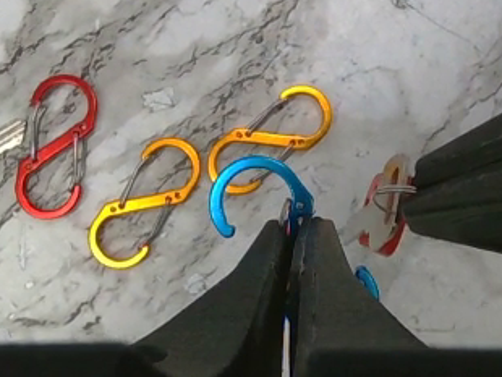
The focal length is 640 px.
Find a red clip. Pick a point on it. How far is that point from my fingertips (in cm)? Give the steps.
Where the fingertips would meet: pixel (295, 234), depth ~ 14.9 cm
Red clip: pixel (31, 164), depth ~ 21.9 cm
Ahead = object depth - fingertip depth = 21.9 - 14.9 = 7.0 cm
Right of the fingertips ~ -9.5 cm
Down from the fingertips ~ -1.6 cm
Distance = sqrt(ahead**2 + right**2 + down**2) = sqrt(7.0**2 + (-9.5)**2 + (-1.6)**2) = 11.9 cm
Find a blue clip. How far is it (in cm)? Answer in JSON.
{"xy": [300, 204], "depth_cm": 14.6}
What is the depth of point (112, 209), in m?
0.222
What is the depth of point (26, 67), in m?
0.226
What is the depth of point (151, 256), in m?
0.228
